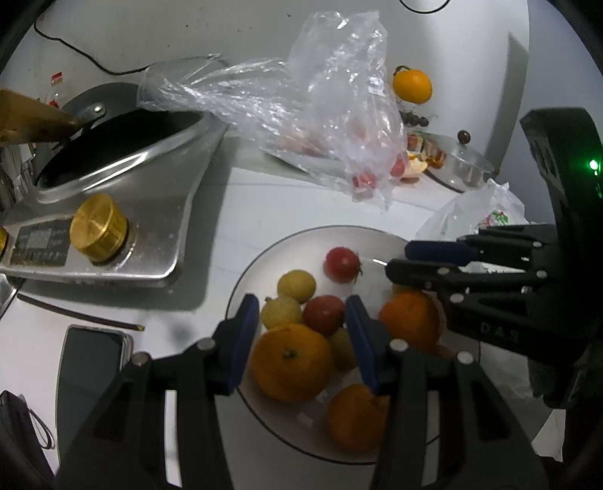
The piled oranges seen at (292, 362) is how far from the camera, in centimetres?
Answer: 9.8 cm
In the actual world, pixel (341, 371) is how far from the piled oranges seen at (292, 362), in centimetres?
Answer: 5.1 cm
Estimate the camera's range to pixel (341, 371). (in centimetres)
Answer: 13.0 cm
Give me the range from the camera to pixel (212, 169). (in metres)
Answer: 0.331 m
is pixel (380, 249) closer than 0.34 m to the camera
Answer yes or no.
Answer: Yes
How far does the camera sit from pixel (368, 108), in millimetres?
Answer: 262 mm
